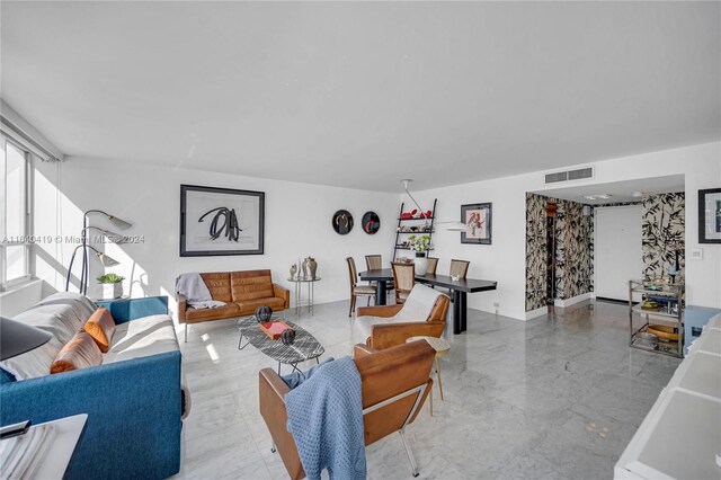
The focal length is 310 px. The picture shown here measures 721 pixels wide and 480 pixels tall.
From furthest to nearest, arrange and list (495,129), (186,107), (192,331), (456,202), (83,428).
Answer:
(456,202) > (192,331) > (495,129) > (186,107) > (83,428)

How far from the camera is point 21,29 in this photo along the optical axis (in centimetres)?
158

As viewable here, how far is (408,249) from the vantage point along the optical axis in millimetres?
7277

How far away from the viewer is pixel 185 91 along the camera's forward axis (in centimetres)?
227

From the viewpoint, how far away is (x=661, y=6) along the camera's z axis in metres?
1.44

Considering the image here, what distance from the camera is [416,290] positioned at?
11.8 ft

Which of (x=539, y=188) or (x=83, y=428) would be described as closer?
(x=83, y=428)

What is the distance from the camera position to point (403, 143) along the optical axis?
3.52 metres

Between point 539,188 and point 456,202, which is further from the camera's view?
point 456,202

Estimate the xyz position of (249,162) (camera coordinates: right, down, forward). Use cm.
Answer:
(-161, -112, 445)

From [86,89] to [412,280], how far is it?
4024mm

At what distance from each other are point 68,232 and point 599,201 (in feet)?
29.8

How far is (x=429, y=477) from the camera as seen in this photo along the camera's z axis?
1800 millimetres

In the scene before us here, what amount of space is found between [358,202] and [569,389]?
508cm

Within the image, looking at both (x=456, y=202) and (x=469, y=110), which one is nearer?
(x=469, y=110)

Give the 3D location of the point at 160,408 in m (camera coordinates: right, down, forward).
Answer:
(-1.13, 0.96, 1.74)

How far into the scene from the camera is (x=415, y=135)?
324 cm

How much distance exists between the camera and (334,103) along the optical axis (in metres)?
2.46

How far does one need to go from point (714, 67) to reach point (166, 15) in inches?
126

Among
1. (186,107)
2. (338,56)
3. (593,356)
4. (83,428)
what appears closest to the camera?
(83,428)

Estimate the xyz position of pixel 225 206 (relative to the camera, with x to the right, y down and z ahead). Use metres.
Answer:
(-2.28, -0.56, 5.19)

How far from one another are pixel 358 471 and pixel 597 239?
25.4 ft

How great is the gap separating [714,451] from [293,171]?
500cm
